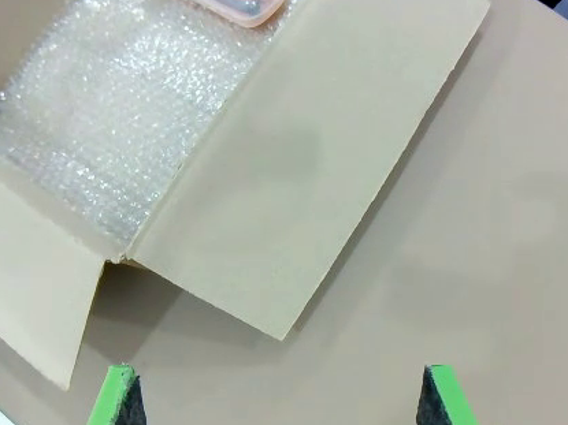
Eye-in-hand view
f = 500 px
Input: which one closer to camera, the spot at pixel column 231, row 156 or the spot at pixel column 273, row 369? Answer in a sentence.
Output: That's the spot at pixel column 231, row 156.
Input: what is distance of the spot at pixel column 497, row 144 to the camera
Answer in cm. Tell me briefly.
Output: About 38.5 cm from the camera.
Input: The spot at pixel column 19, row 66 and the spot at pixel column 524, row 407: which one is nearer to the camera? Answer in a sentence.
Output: It looks like the spot at pixel column 524, row 407 is nearer.
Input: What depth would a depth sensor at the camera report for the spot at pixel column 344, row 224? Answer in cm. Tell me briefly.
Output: Close to 35.1 cm.
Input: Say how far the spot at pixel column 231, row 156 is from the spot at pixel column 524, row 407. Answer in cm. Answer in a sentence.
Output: I'd say 29.5 cm.
